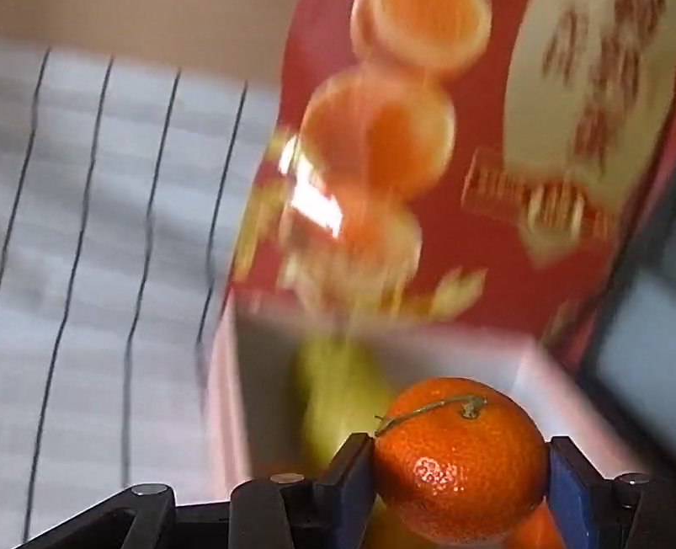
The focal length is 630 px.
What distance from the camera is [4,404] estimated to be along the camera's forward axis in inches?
12.12

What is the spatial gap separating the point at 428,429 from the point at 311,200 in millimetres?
253

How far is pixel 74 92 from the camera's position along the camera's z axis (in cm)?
38.5

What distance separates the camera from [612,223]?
36.9cm

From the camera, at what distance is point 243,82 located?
1.352 feet

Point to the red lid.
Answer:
(497, 79)

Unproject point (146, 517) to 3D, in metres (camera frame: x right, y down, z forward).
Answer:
(-0.029, 0.035, 0.085)

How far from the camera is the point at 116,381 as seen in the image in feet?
1.18

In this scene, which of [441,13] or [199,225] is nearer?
[441,13]

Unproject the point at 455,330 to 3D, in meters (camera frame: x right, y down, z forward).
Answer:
(0.072, 0.034, 0.381)

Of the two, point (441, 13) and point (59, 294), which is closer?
point (441, 13)

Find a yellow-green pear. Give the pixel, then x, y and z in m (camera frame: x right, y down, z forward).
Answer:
(332,407), at (-0.003, 0.059, 0.276)

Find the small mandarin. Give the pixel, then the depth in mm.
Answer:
(460, 471), 128 mm

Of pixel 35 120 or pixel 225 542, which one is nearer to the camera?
pixel 225 542

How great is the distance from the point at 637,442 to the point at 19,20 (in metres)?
0.51

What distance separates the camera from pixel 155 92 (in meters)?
0.40

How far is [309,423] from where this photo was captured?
0.919 feet

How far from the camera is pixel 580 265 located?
1.235 feet

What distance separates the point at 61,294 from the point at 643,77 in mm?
384

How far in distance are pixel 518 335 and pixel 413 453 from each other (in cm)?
27.6

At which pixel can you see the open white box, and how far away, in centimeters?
(543, 370), 37.3 centimeters
